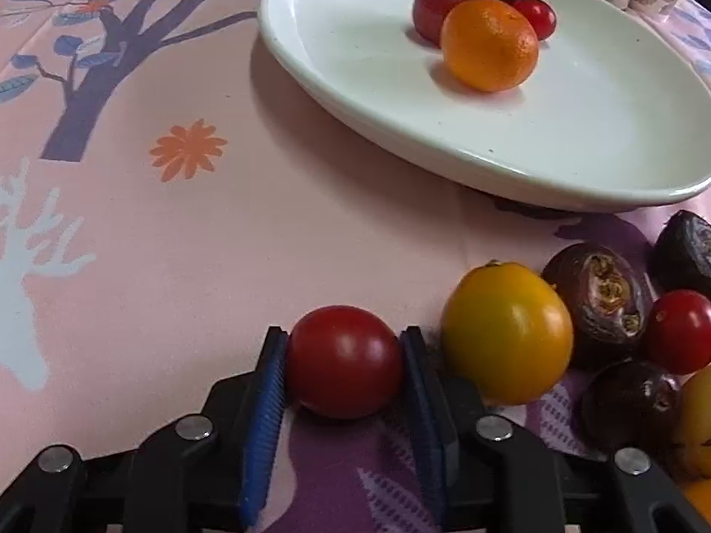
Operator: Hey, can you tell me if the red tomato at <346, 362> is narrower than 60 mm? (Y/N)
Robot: Y
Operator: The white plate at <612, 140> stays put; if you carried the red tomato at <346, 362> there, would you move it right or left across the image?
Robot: right
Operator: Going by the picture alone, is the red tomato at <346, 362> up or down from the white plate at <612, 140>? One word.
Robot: down
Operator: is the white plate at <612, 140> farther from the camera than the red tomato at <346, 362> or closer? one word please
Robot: farther
